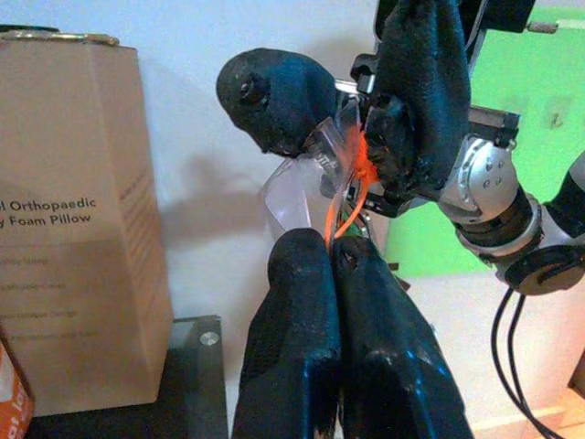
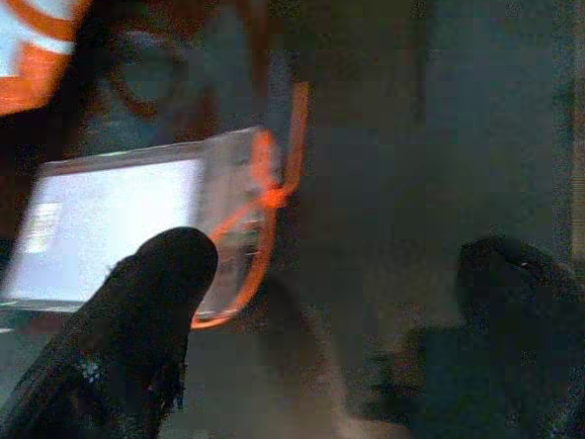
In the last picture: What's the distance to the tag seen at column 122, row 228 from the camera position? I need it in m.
0.145
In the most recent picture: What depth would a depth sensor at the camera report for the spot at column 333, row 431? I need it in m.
0.120
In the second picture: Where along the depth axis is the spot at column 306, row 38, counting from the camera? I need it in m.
0.156
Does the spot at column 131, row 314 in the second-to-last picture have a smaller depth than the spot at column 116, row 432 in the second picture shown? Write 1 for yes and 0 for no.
0
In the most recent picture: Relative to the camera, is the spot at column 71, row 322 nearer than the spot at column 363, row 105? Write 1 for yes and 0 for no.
1
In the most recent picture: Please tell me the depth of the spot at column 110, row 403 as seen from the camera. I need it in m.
0.061
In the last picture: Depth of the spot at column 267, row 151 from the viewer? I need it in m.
0.141
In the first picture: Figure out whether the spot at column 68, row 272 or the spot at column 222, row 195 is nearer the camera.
spot at column 68, row 272
